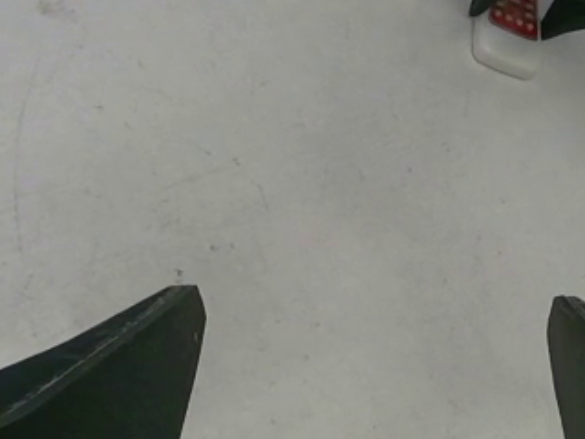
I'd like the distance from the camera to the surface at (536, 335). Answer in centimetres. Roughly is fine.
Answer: 45 centimetres.
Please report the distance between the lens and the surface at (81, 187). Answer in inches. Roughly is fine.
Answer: 16 inches.
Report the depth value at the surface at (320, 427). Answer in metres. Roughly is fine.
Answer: 0.39 metres.
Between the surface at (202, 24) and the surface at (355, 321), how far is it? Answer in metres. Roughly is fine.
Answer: 0.21 metres.
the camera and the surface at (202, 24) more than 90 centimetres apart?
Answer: No.
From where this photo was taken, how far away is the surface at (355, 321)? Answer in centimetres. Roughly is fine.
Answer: 42 centimetres.
